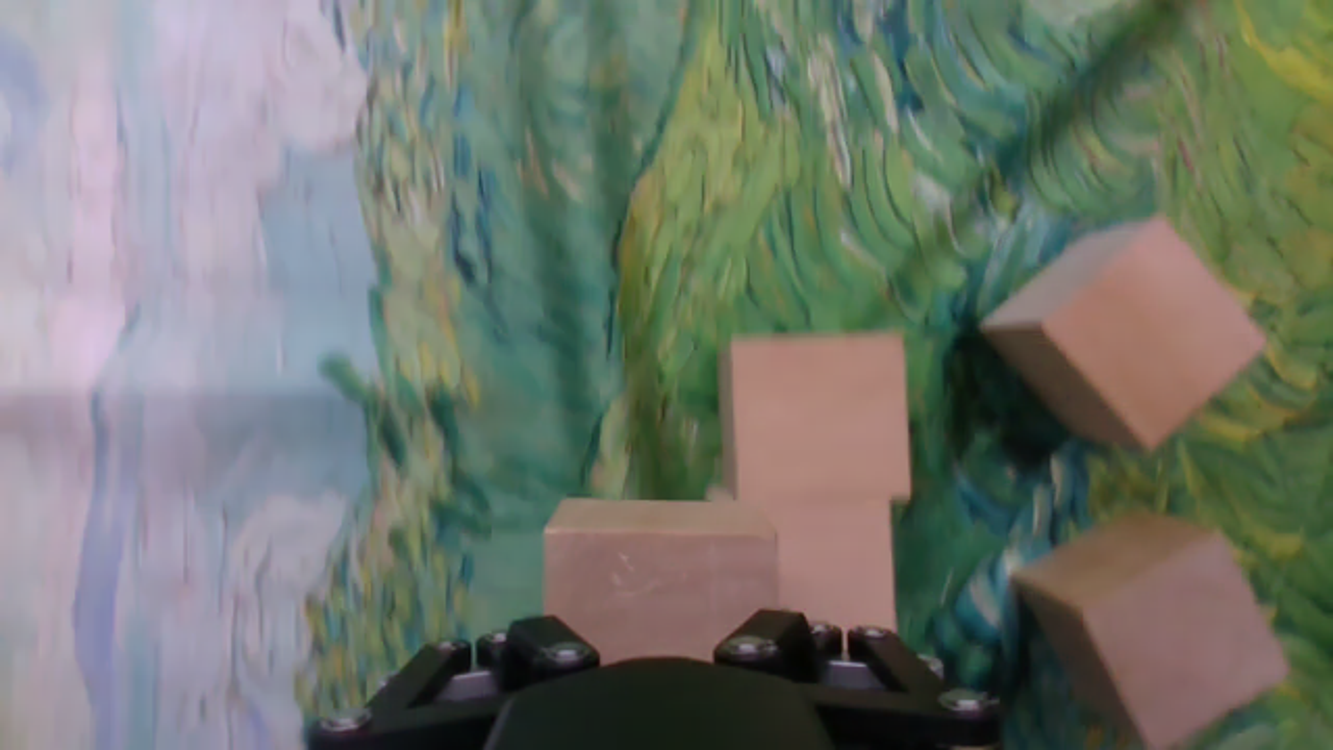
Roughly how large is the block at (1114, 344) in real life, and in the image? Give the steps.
Real size ≈ 7.5 cm
Endpoints: (1047, 404), (1205, 265)
Size in the image = sqrt((1205 - 1047)^2 + (404 - 265)^2) = 210 px
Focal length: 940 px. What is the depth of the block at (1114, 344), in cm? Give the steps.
Distance = focal length * real size / size in the image = 940 * 7.5 / 210 = 33.6 cm
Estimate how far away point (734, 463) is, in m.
0.329
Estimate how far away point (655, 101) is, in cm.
37.4
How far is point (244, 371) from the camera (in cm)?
37.0
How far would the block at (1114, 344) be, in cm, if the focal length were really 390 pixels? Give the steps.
Distance = focal length * real size / size in the image = 390 * 7.5 / 210 = 13.9 cm
